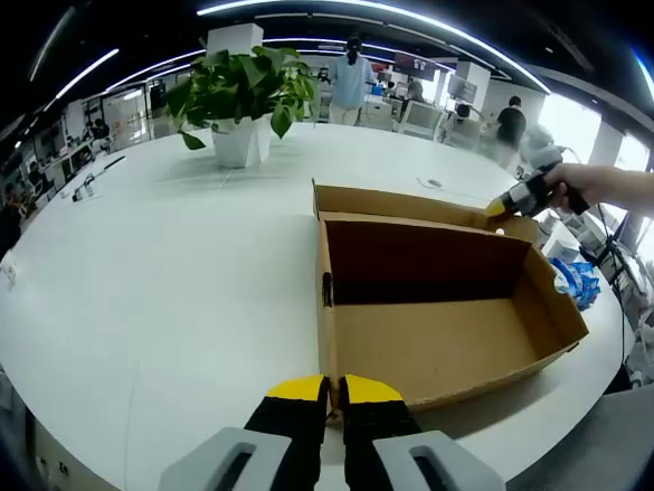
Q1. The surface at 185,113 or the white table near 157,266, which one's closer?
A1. the white table near 157,266

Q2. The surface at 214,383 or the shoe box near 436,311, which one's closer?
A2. the surface at 214,383

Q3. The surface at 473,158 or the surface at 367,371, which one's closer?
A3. the surface at 367,371

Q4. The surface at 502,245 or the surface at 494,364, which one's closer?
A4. the surface at 494,364

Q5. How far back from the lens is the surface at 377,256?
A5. approximately 9.0 inches

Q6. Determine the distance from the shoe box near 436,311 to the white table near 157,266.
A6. approximately 14.3 inches

